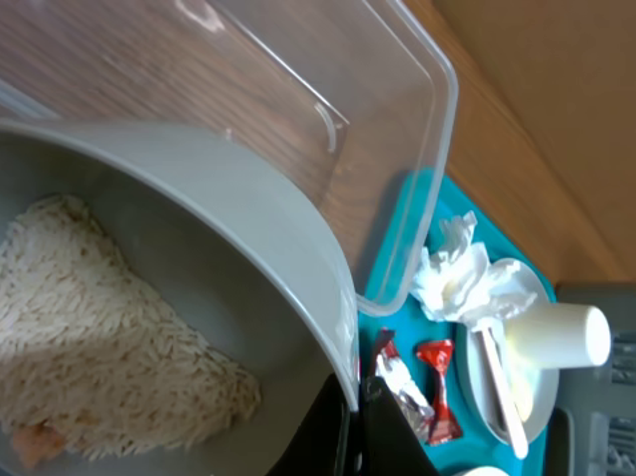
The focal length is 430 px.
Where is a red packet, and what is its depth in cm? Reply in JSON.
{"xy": [435, 351], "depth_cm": 36.2}
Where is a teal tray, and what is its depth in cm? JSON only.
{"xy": [477, 451], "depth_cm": 40.5}
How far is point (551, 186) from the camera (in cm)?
60.6
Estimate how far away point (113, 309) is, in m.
0.12
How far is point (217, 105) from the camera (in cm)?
28.3
